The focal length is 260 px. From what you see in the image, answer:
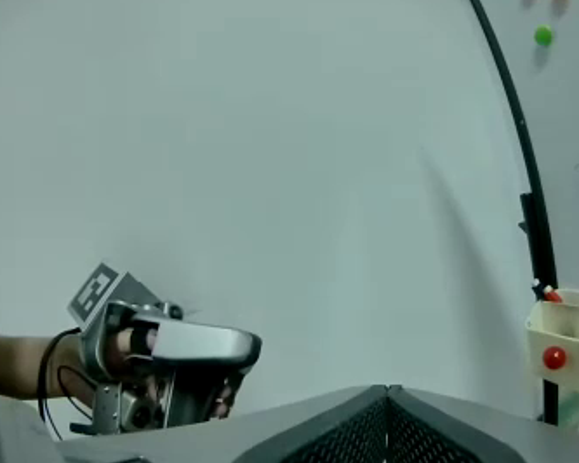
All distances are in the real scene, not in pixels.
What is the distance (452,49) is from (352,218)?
894mm

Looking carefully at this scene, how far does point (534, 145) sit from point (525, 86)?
3.89 inches

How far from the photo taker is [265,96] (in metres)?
0.729

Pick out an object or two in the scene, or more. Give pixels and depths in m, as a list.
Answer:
- wall [237,70]: 0.732 m
- tray [578,329]: 0.188 m

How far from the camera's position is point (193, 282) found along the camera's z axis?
0.653 meters

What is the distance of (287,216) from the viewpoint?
695mm

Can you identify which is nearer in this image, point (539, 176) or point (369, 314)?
point (539, 176)

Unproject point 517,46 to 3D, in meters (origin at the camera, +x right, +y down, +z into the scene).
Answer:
(0.324, -0.314, 0.264)

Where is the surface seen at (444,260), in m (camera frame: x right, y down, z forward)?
(0.476, 0.088, 0.719)

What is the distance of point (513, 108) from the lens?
11.75 inches

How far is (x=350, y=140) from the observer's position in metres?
0.738

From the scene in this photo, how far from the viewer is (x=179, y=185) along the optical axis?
68.1 cm

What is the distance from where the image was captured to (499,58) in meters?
0.303

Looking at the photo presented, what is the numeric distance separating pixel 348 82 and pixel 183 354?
832 mm

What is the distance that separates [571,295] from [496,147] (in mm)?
831

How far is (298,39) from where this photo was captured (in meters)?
0.766

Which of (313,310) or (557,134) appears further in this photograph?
(313,310)

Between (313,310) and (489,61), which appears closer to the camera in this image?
(313,310)
